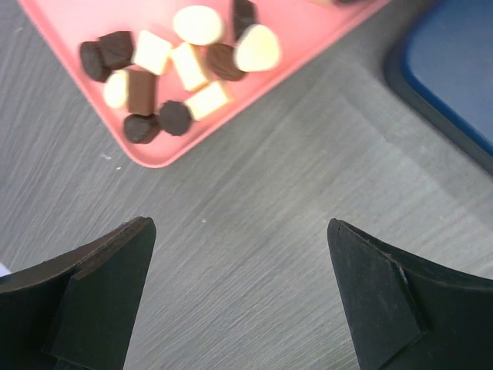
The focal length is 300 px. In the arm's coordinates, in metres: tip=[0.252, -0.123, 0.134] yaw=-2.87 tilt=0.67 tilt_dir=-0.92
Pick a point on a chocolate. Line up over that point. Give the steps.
Chocolate: at (152, 52)
Spot straight below the gripper: (281, 174)
Error right in the image ≈ -0.101 m
Error up in the image ≈ 0.098 m
Image right, in the arm's axes = (cos(yaw), sin(yaw)) = (cos(-2.87), sin(-2.87)) = (-0.963, -0.268)
Image up, in the arm's axes = (-sin(yaw), cos(yaw)) = (0.268, -0.963)
Move = error right × image right + error up × image up = -0.101 × (-0.963, -0.268) + 0.098 × (0.268, -0.963) = (0.124, -0.067) m
New position = tip + move = (0.252, -0.123) + (0.124, -0.067) = (0.376, -0.190) m
Distance to move = √(0.124² + (-0.067)²) = 0.141 m
Already lined up (within 0.02 m)? 0.141 ≥ 0.02, so no
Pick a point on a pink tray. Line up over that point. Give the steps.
Pink tray: at (308, 31)
Spot straight below the gripper: (281, 174)
Error right in the image ≈ 0.018 m
Error up in the image ≈ 0.110 m
Image right, in the arm's axes = (cos(yaw), sin(yaw)) = (cos(-2.87), sin(-2.87)) = (-0.963, -0.268)
Image up, in the arm's axes = (-sin(yaw), cos(yaw)) = (0.268, -0.963)
Move = error right × image right + error up × image up = 0.018 × (-0.963, -0.268) + 0.110 × (0.268, -0.963) = (0.012, -0.111) m
New position = tip + move = (0.252, -0.123) + (0.012, -0.111) = (0.264, -0.234) m
Distance to move = √(0.012² + (-0.111)²) = 0.112 m
Already lined up (within 0.02 m)? 0.112 ≥ 0.02, so no
